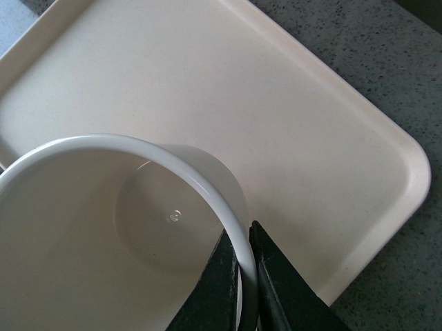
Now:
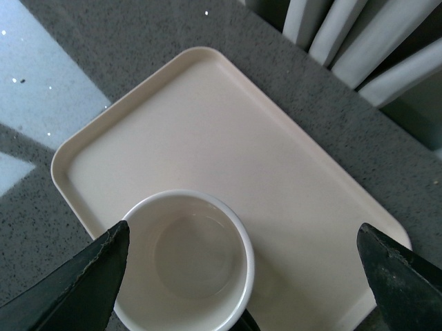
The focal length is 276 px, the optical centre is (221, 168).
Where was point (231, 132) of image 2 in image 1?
[193, 46]
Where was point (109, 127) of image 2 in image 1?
[35, 57]
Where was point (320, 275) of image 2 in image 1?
[318, 213]
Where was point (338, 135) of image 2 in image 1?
[334, 36]
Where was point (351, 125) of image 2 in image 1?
[350, 20]
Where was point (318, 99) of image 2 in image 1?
out of view
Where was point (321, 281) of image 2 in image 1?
[320, 220]
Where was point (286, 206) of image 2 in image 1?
[271, 134]
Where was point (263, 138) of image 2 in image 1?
[236, 51]
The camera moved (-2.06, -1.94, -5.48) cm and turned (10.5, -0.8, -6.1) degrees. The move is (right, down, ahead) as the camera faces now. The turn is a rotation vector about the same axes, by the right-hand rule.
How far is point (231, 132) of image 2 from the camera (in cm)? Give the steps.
Match in image 1: (193, 46)
Lens distortion: small
Without the rotation = (193, 46) rotated by (-10.5, 0.8, 6.1) degrees = (208, 101)
Parallax in y = 101 − 132 = -31 px
Pixels from centre = 101 − 168 = -67 px
Depth = (focal length × move down − pixels from centre × move ahead) ÷ parallax = (276 × (-1.94) − (-67) × (-5.48)) ÷ (-31) = (-535.44 − 367.16) ÷ (-31) = -902.6 ÷ (-31) = 29.1 cm
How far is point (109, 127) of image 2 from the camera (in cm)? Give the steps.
Match in image 1: (35, 57)
Lens distortion: small
Without the rotation = (35, 57) rotated by (-10.5, 0.8, 6.1) degrees = (61, 96)
Parallax in x = 61 − 109 = -48 px
Pixels from centre = 61 − 221 = -160 px
Depth = (focal length × move right − pixels from centre × move ahead) ÷ parallax = (276 × (-2.06) − (-160) × (-5.48)) ÷ (-48) = (-568.56 − 876.8) ÷ (-48) = -1445.36 ÷ (-48) = 30.1 cm
